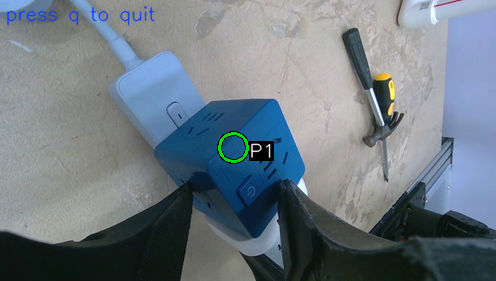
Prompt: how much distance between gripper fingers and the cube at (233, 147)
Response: roughly 0.035 meters

